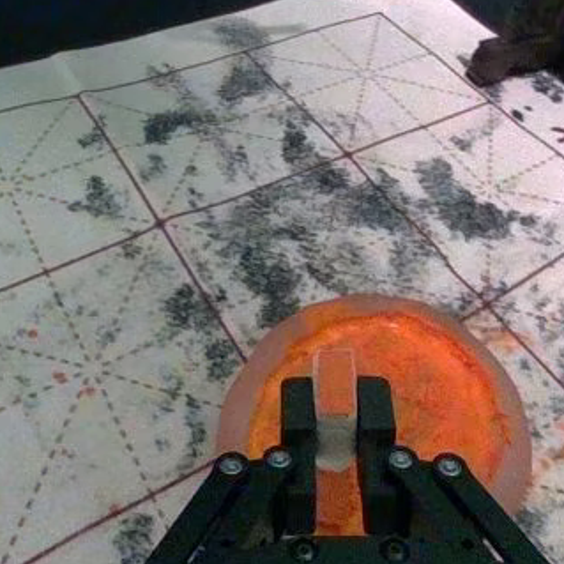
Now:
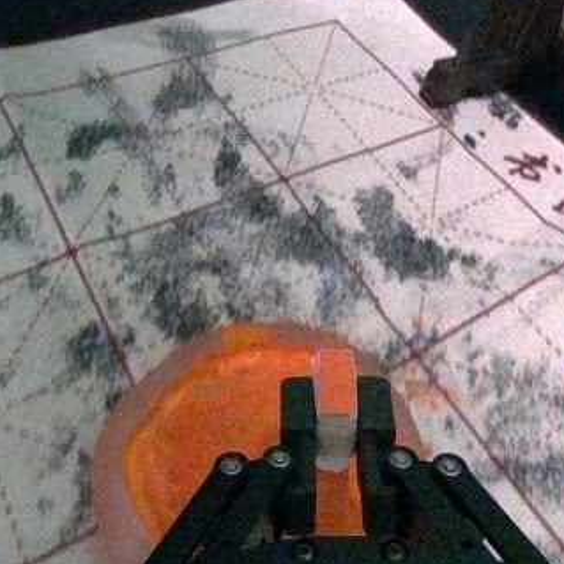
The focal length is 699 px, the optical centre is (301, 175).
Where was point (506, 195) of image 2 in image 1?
[557, 161]
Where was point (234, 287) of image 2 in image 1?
[312, 250]
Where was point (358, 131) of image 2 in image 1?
[411, 110]
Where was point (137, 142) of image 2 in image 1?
[207, 127]
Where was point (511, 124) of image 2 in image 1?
[555, 98]
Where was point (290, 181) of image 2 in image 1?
[354, 156]
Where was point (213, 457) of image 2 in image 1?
hidden
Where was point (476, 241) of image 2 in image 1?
[533, 203]
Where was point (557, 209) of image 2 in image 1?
out of view
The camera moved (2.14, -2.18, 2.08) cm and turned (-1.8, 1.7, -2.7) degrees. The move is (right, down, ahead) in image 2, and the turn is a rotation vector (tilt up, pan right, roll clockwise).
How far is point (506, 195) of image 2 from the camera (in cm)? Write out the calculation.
Match in image 1: (557, 161)
Lens distortion: small
Corrected for the turn = (557, 161) rotated by (1.8, -1.7, 2.7) degrees = (535, 151)
Parallax in y = 151 - 195 = -44 px
Pixels from centre = 151 - 175 = -24 px
Depth = (focal length * move down - pixels from centre * move ahead) / parallax = (699 * (-2.18) - (-24) * 2.08) / (-44) = (-1523.82 - (-49.92)) / (-44) = -1473.9 / (-44) = 33.5 cm
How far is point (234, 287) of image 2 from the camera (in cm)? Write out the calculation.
Match in image 1: (312, 250)
Lens distortion: small
Corrected for the turn = (312, 250) rotated by (1.8, -1.7, 2.7) degrees = (288, 228)
Parallax in y = 228 - 287 = -59 px
Pixels from centre = 228 - 175 = 53 px
Depth = (focal length * move down - pixels from centre * move ahead) / parallax = (699 * (-2.18) - 53 * 2.08) / (-59) = (-1523.82 - 110.24) / (-59) = -1634.06 / (-59) = 27.7 cm
